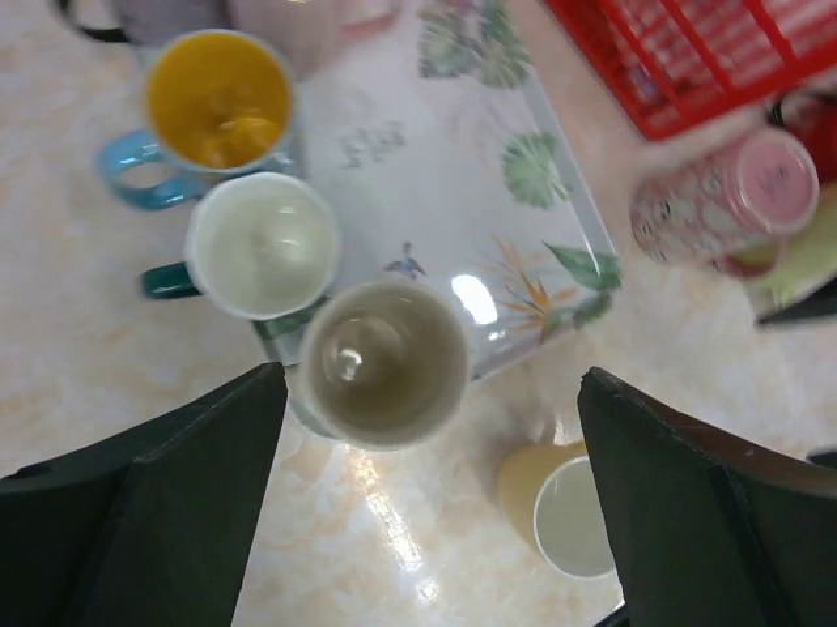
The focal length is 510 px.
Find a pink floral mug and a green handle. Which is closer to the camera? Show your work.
Pink floral mug: pixel (726, 203), depth ~ 37.2 cm
Green handle: pixel (169, 281), depth ~ 29.0 cm
Depths: 29.0 < 37.2
Closer: green handle
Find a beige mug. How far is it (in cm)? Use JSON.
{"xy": [383, 361], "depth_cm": 39.9}
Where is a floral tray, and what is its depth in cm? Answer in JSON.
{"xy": [459, 170], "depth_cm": 43.8}
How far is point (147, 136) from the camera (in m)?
0.287
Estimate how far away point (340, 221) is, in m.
0.410
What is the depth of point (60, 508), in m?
0.060
